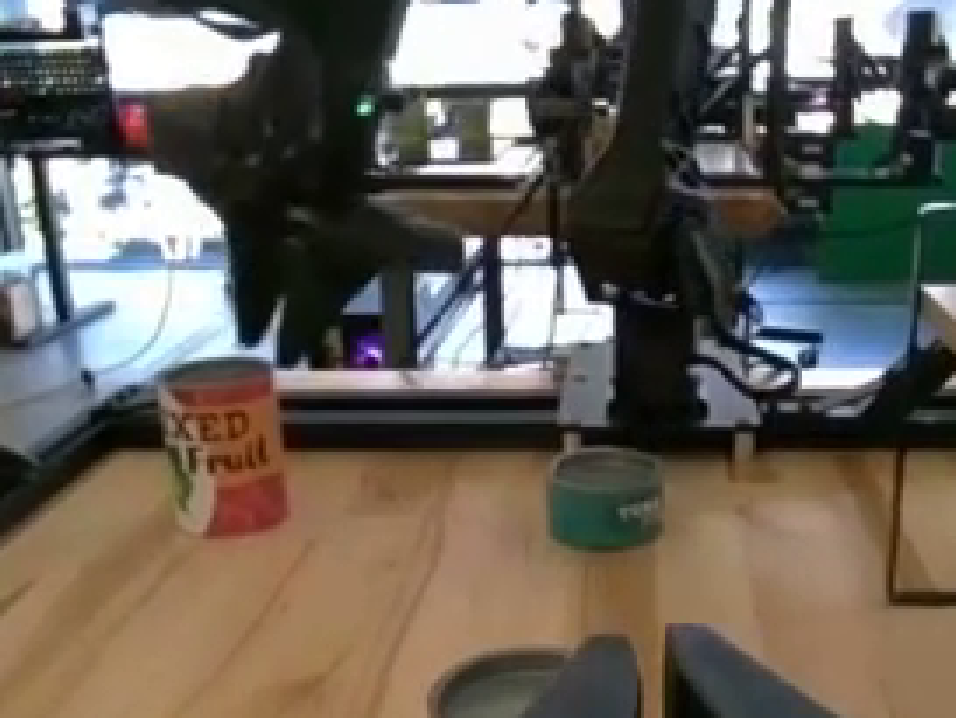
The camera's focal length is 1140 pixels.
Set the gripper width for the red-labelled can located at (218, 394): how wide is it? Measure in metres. It's about 0.059 m across.
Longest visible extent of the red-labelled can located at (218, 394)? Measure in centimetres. 9.6 cm end to end.
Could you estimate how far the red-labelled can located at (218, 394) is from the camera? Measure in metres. About 0.602 m from the camera.
